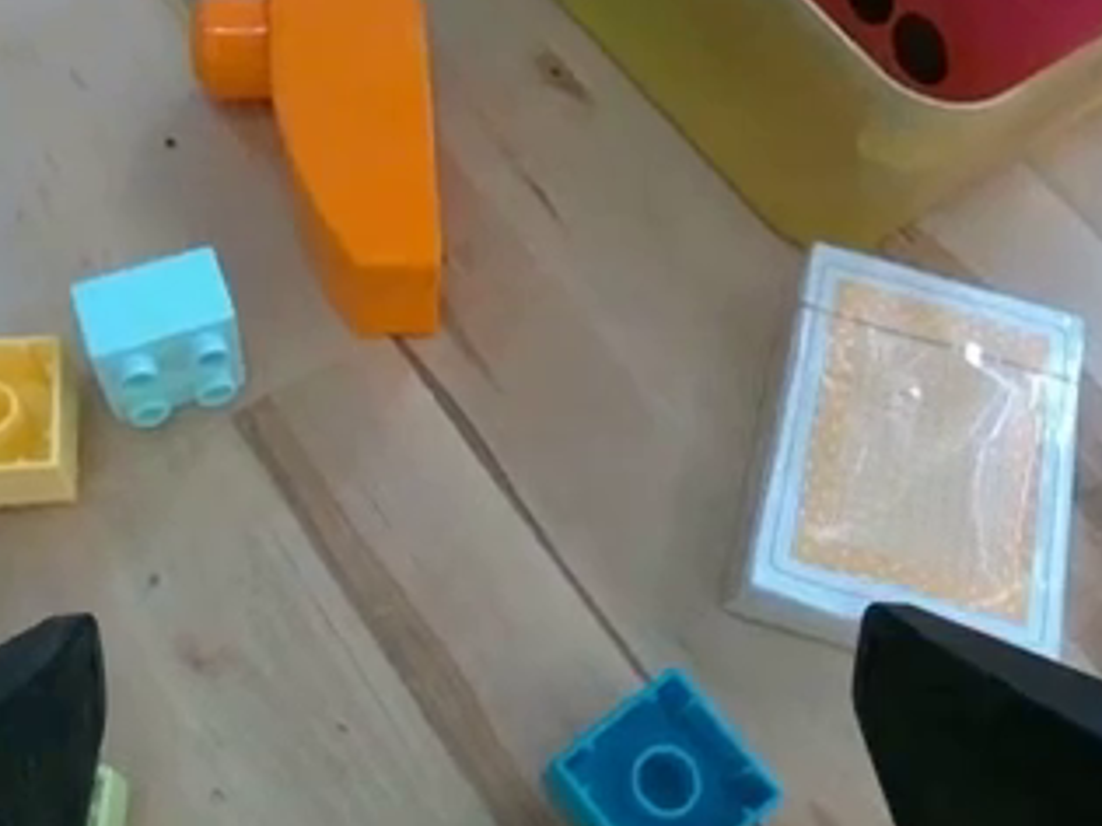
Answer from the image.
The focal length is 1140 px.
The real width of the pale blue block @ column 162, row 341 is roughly 1.2 in.
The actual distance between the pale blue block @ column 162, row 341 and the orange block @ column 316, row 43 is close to 3.4 in.
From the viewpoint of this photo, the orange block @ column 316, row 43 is 10.7 in away.
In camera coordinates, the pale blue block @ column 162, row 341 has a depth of 9.4 in.
